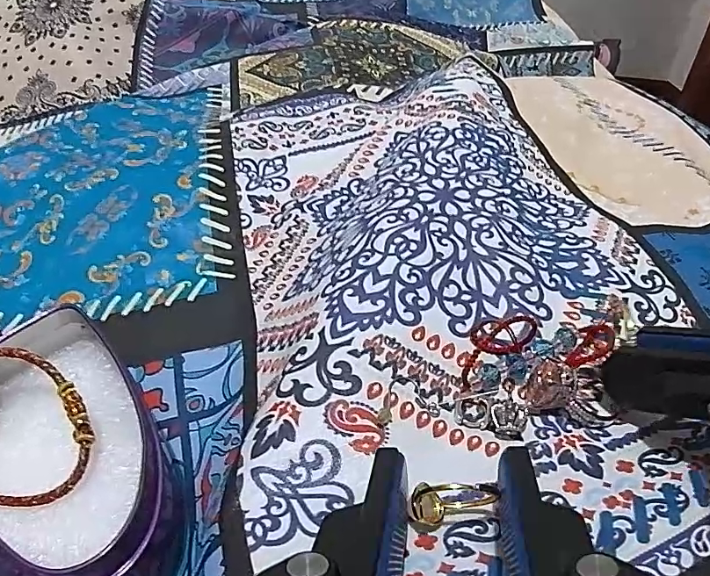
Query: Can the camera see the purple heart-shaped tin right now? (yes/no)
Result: Yes
